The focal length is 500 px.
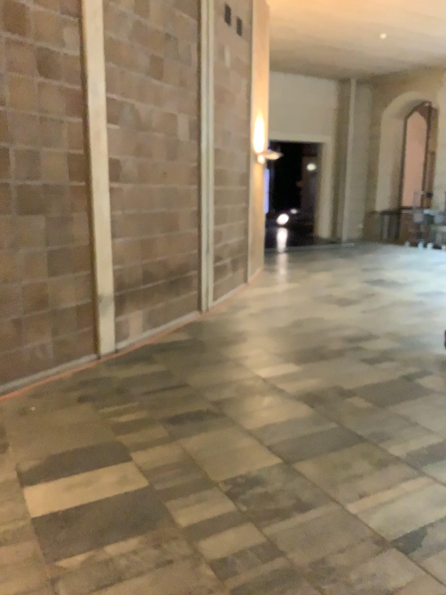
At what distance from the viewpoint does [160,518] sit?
2.37 metres

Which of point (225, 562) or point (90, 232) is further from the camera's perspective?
point (90, 232)

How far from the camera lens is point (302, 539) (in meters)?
2.23

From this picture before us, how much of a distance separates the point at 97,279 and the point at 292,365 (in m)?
1.90

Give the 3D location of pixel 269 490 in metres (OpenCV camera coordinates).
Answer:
(0.24, 1.01, 2.59)

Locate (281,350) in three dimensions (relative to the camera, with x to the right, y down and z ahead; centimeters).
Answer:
(55, 53, 484)

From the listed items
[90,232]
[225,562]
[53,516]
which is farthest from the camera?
[90,232]

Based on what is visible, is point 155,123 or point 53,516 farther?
point 155,123

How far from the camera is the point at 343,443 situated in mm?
3074

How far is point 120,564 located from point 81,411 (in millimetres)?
1561

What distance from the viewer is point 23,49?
3.61 meters

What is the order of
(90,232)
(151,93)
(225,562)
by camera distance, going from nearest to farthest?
(225,562), (90,232), (151,93)

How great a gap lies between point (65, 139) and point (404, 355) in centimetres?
354

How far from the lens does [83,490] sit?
2580 mm

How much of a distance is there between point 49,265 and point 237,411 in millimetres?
1890

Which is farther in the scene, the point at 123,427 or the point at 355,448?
the point at 123,427

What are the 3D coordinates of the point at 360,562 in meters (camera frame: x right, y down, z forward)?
(0.57, 1.11, 2.10)

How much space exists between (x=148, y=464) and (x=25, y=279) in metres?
1.84

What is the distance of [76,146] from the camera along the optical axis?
4.12 m

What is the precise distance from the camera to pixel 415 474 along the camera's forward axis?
2752 millimetres

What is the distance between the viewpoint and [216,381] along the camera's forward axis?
4.10 meters

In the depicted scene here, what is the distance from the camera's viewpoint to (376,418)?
3428 mm

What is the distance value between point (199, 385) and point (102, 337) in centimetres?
117
